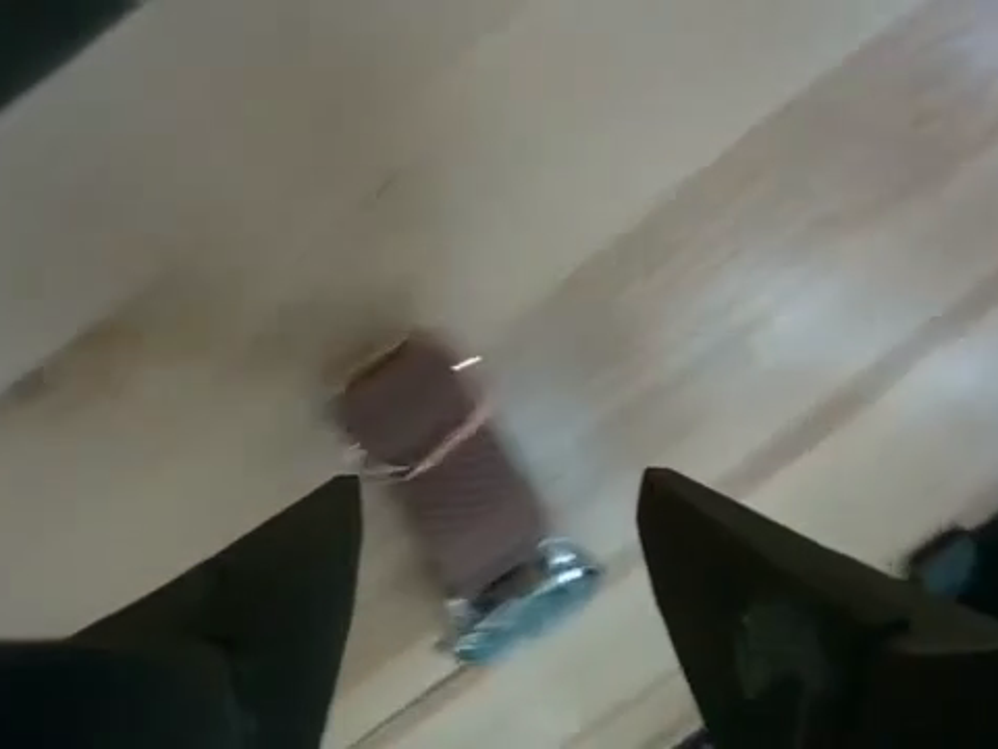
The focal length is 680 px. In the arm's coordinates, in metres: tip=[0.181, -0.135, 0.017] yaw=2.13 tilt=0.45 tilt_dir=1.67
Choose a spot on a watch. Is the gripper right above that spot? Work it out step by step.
Watch: pixel (448, 496)
Going straight down, the gripper lands at: (474, 452)
Gap right in the image ≈ -0.005 m
Gap up in the image ≈ -0.008 m
Image right, in the arm's axes = (cos(yaw), sin(yaw)) = (cos(2.13), sin(2.13)) = (-0.531, 0.848)
Image up, in the arm's axes = (-sin(yaw), cos(yaw)) = (-0.848, -0.531)
Move = gap right · image right + gap up · image up = -0.005 · (-0.531, 0.848) + (-0.008) · (-0.848, -0.531) = (0.009, 0.000) m
Target = tip + move = (0.181, -0.135) + (0.009, 0.000) = (0.190, -0.135) m
Length of the move = √(0.009² + 0.000²) = 0.009 m
Lined up (within 0.02 m)? 0.009 < 0.02, so yes
